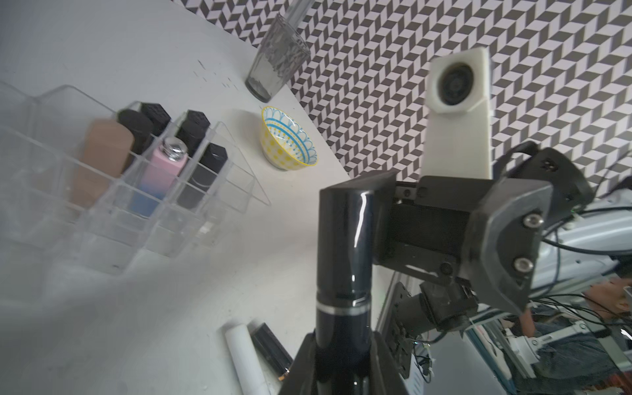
* **the spot at (94, 337) range from camera:** 5.9 inches
* **the spot at (251, 265) range from camera:** 10.6 inches
* **the spot at (258, 357) range from camera:** 8.6 inches
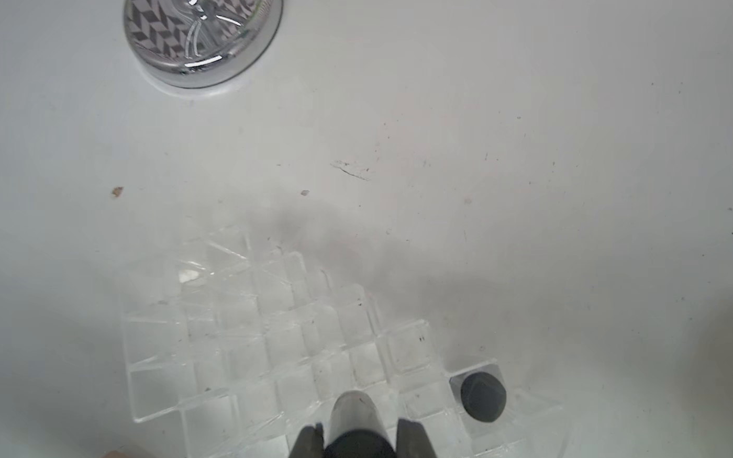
* **the spot at (30, 266) range from camera:** 10.9 inches
* **the spot at (467, 186) range from camera:** 10.9 inches
* **the spot at (578, 111) range from camera:** 11.4 inches
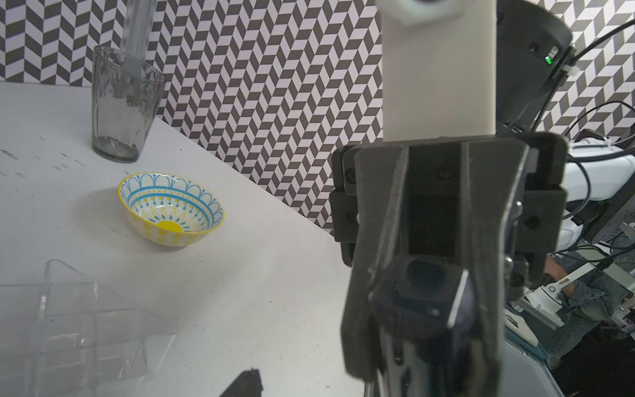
* **the spot at (63, 243) range from camera:** 12.6 inches
* **the spot at (271, 362) range from camera:** 12.4 inches
* **the spot at (566, 155) range from camera:** 4.2 inches
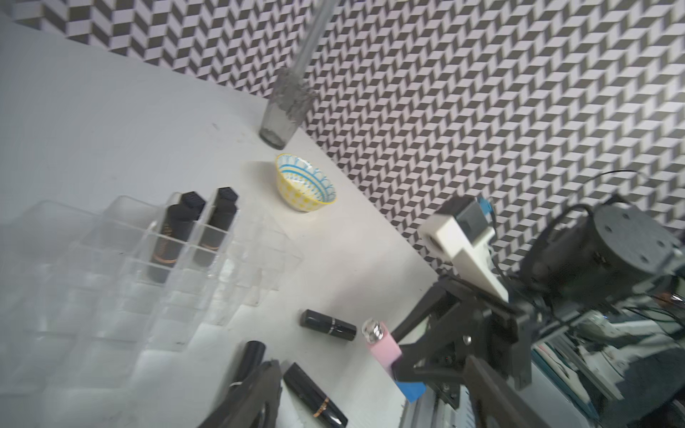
* **the spot at (241, 25) range from camera:** 21.6 inches
* **the spot at (123, 126) range from camera:** 13.2 inches
* **the spot at (91, 366) range from camera:** 6.9 inches
